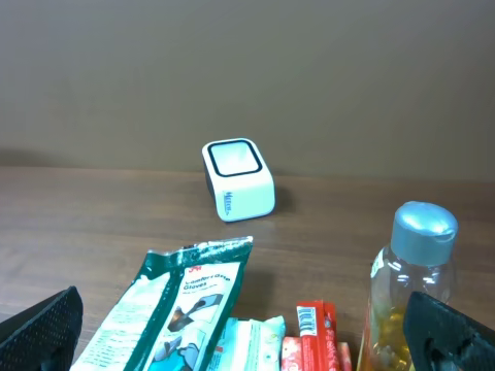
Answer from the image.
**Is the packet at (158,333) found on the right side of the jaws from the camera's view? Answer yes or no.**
No.

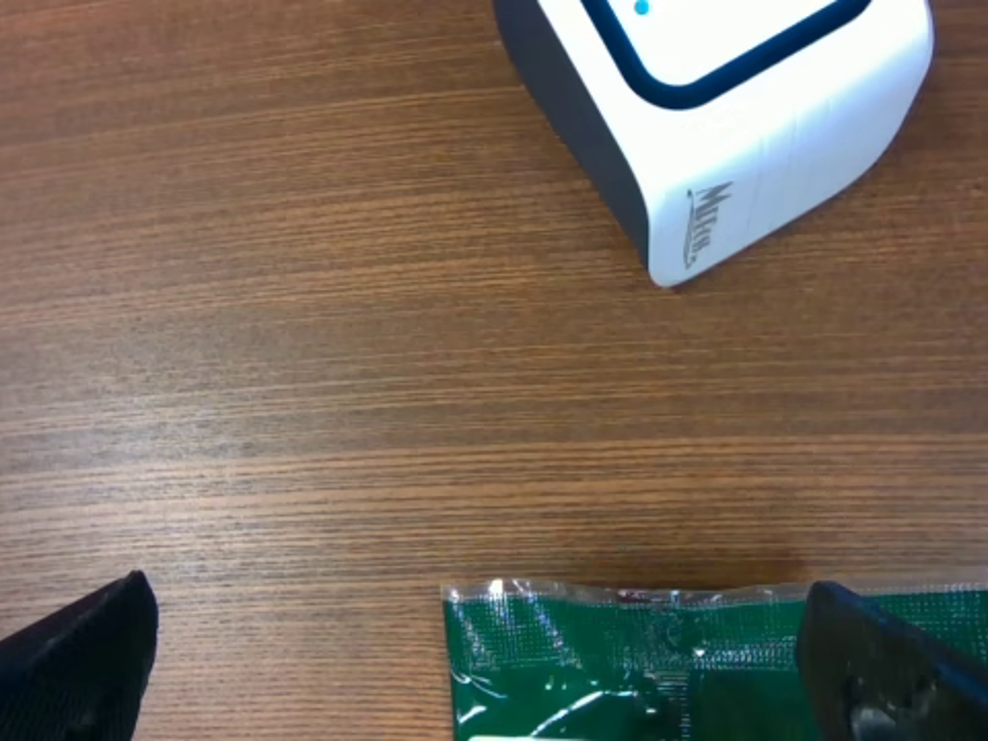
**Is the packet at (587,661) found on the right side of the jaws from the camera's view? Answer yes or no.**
Yes.

